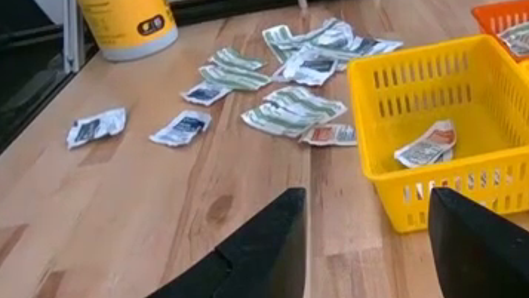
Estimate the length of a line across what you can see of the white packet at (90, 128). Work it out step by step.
Physical span ≈ 5.8 cm
Edge pixels: (67, 136), (125, 118)
Apparent span = √((125 − 67)² + (136 − 118)²) = 61 px
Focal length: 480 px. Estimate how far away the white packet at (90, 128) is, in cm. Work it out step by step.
Depth = focal length × physical span ÷ apparent span = 480 × 5.8 ÷ 61 = 45.6 cm
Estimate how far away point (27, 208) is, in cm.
38.6
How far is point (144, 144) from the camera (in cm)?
44.0
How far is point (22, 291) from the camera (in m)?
0.307
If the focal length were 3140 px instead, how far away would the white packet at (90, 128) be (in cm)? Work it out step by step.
Depth = focal length × physical span ÷ apparent span = 3140 × 5.8 ÷ 61 = 298.6 cm
